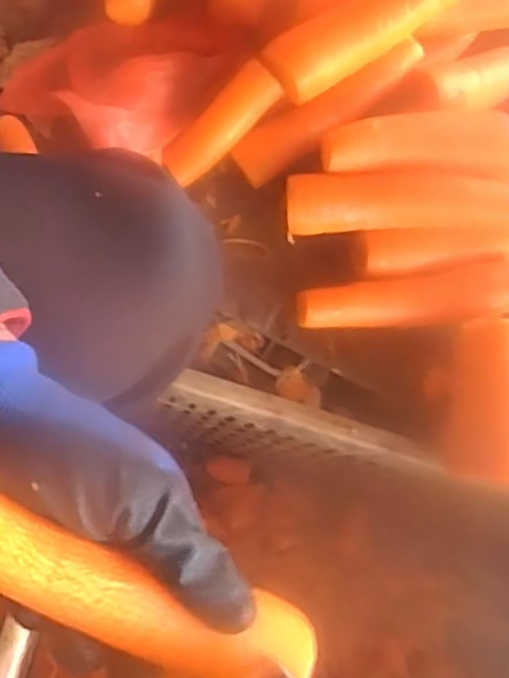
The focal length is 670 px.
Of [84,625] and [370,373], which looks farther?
[370,373]

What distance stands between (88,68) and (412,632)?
63.1cm

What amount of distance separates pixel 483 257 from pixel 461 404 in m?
0.106

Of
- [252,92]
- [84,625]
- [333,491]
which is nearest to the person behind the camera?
[84,625]

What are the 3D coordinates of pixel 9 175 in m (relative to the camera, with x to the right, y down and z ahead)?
(-0.143, -0.096, 0.369)

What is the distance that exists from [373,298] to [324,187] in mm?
86

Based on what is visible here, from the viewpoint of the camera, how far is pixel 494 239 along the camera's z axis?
0.509m

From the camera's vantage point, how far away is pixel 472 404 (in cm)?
49.9

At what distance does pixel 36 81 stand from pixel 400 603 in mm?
620

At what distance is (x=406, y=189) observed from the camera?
481mm

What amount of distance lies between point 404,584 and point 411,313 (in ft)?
1.208

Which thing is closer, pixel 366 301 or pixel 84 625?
pixel 84 625

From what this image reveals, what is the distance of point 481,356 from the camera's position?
50.4 centimetres

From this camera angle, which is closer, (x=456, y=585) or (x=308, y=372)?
(x=308, y=372)

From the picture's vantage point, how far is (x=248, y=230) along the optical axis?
51.2 centimetres

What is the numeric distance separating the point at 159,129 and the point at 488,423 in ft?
1.004

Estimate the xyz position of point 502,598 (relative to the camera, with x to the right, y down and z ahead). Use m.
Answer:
(0.239, 0.259, 0.734)

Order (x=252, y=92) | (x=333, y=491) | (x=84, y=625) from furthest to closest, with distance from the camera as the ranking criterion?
(x=333, y=491) → (x=252, y=92) → (x=84, y=625)

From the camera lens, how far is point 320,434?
50.7cm

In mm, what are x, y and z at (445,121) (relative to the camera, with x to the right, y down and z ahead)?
(125, -149, 486)

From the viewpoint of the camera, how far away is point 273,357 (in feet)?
1.697

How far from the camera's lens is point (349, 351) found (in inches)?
20.32

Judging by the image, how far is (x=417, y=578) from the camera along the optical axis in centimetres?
74.5
